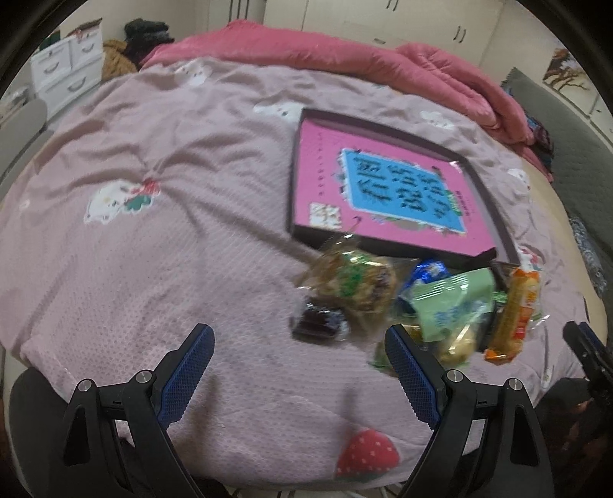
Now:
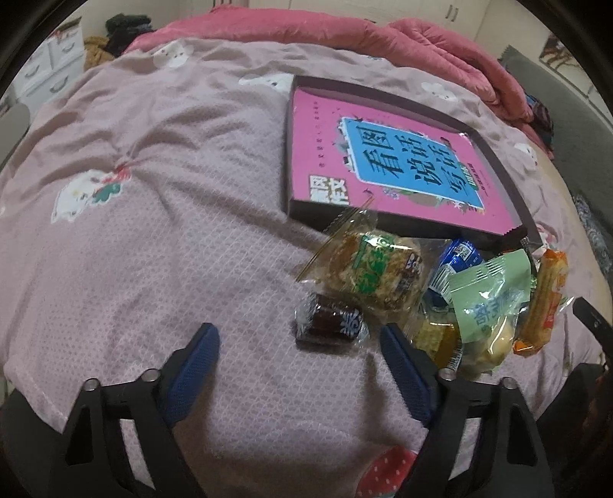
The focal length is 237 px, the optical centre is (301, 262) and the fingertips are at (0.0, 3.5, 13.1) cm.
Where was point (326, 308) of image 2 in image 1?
[315, 306]
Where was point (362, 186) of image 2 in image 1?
[353, 213]
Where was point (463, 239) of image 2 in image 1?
[436, 259]
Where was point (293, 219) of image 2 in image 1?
[295, 238]
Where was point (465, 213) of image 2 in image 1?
[445, 237]
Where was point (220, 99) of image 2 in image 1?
[237, 128]
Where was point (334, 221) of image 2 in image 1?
[325, 243]
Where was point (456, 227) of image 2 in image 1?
[433, 249]
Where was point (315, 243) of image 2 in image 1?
[311, 258]
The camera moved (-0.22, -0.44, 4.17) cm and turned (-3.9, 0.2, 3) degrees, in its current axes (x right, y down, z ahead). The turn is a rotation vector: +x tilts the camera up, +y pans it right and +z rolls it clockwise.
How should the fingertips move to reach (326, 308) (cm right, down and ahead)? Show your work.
Same point in image 1: (315, 306)
Lens distortion: small
Corrected for the turn = (315, 306) rotated by (3.9, -0.2, -3) degrees = (316, 289)
Parallax in y = 289 - 308 = -19 px
Pixels from centre = 289 - 262 = 27 px
Depth = (focal length * move down - pixels from centre * move ahead) / parallax = (237 * (-0.44) - 27 * 4.17) / (-19) = (-104.28 - 112.59) / (-19) = -216.87 / (-19) = 11.4 cm
Right of the camera = (x - centre x) * depth / focal length = (326 - 301) * 11.4 / 237 = 1.2 cm
Down from the camera = (y - centre y) * depth / focal length = (308 - 262) * 11.4 / 237 = 2.2 cm
From the fingertips = (right, down, depth) - fingertips = (1.2, 2.2, 11.4) - (0.0, 3.5, 13.1) = (1.2, -1.3, -1.7) cm
Is that point where the fingertips would close? maybe
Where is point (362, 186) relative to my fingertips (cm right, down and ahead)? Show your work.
Same point in image 1: (353, 213)
Lens distortion: too large to triangulate
Estimated depth ≈ 18.8 cm
Right of the camera ≈ 5.1 cm
Down from the camera ≈ -6.4 cm
From the fingertips = (right, down, depth) - fingertips = (5.1, -6.4, 18.8) - (0.0, 3.5, 13.1) = (5.1, -9.9, 5.7) cm
Is that point where the fingertips would close? no
